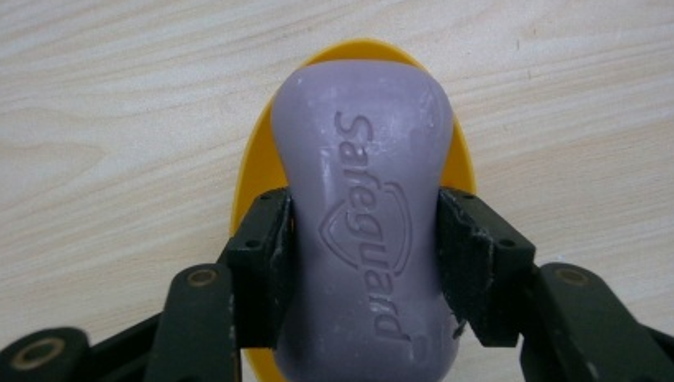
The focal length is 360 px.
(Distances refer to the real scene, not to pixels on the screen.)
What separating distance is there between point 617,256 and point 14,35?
0.293 meters

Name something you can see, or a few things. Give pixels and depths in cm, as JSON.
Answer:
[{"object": "purple soap bar", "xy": [368, 231], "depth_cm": 8.5}]

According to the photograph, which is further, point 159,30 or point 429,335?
point 159,30

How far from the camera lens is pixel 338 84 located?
0.086 m

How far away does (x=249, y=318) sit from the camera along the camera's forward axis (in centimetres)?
7.4

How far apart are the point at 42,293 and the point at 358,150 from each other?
176 millimetres

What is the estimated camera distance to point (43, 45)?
0.520 feet

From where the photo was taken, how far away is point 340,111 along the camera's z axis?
3.32 inches

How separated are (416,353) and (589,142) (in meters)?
0.139

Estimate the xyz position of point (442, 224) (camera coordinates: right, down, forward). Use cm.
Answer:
(2.7, 0.9, 9.1)

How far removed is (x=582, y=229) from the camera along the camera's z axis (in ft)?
0.543

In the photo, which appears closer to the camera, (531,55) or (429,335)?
(429,335)

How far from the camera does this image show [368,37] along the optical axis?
159mm

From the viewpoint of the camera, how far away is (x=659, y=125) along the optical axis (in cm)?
16.3

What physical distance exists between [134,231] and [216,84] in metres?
0.078

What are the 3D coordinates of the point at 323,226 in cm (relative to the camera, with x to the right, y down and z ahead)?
(-0.3, 0.8, 8.6)

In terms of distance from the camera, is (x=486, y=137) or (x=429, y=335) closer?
(x=429, y=335)

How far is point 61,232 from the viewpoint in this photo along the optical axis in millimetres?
164
